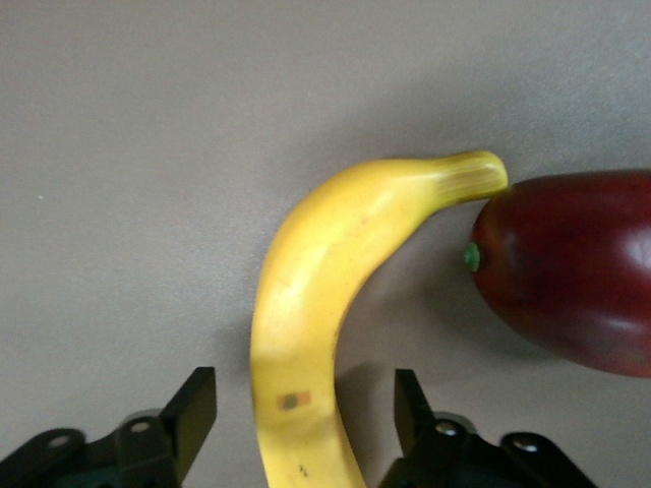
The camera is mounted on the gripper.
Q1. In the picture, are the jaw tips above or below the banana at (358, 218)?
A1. Below.

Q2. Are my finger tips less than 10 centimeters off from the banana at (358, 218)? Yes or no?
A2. Yes.

